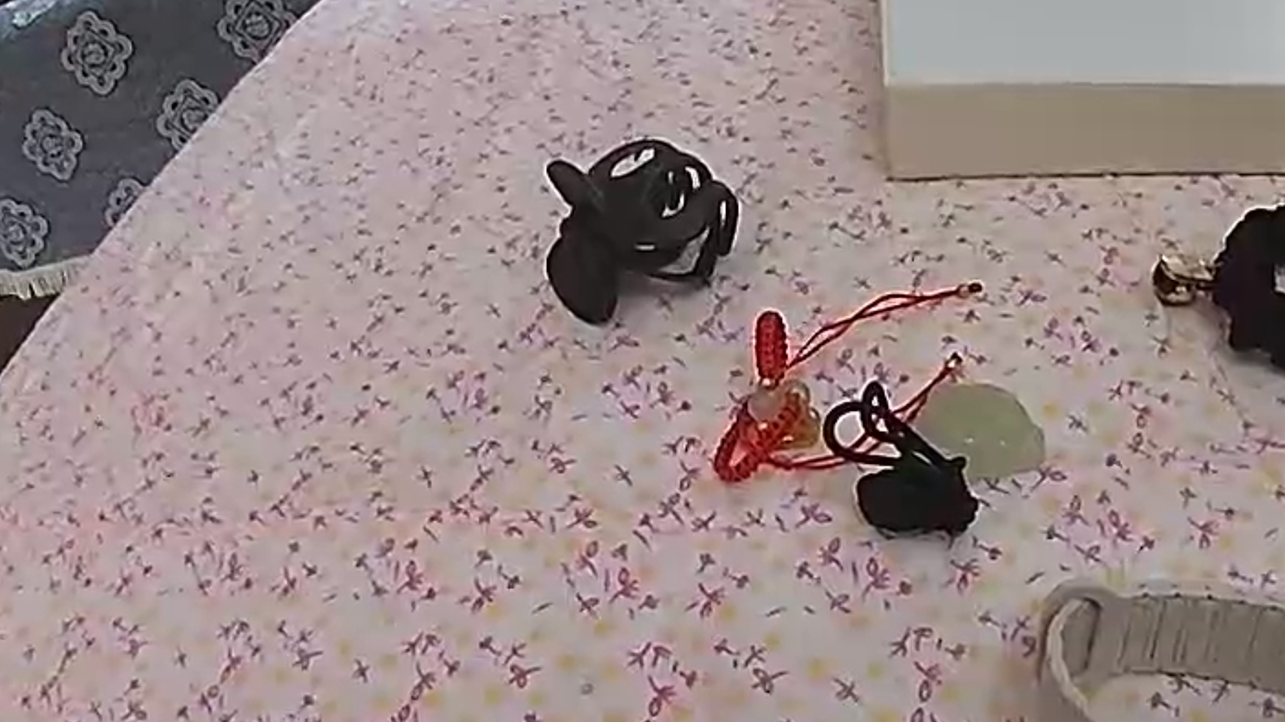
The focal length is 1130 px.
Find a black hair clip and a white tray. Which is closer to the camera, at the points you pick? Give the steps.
Black hair clip: at (640, 212), depth: about 30.8 cm
White tray: at (1068, 15), depth: about 43.1 cm
Depths: 30.8 < 43.1
Closer to the camera: black hair clip
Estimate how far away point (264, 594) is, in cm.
25.8
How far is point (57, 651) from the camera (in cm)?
25.0
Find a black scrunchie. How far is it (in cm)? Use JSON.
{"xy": [1271, 245], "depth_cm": 29.5}
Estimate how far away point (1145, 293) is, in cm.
30.3
